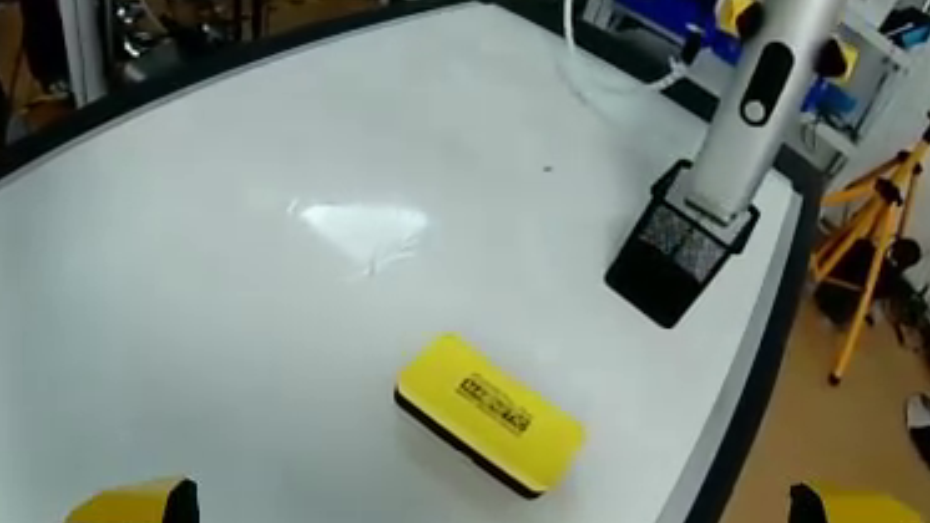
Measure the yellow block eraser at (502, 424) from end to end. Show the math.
Actual size ≈ 10.8 cm
Edge pixels: (412, 361), (565, 469)
Apparent size = √((565 - 412)² + (469 - 361)²) = 187 px
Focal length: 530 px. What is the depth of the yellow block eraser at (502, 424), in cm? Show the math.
Depth = focal length · actual size / apparent size = 530 · 10.8 / 187 = 30.6 cm
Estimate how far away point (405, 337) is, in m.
0.34
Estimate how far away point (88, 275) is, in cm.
29.7
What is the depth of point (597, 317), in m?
0.40
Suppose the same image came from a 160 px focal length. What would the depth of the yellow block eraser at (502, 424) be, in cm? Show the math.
Depth = focal length · actual size / apparent size = 160 · 10.8 / 187 = 9.2 cm
